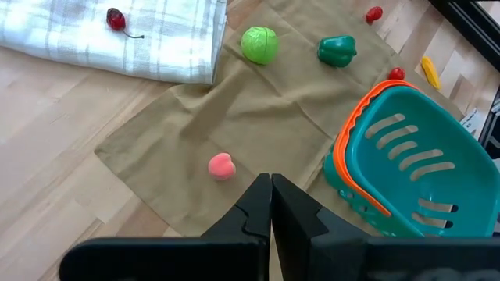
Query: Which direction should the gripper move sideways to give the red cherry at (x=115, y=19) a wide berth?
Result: right
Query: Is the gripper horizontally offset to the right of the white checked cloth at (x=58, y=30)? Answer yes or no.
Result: yes
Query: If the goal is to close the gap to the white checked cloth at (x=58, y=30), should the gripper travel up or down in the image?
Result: up
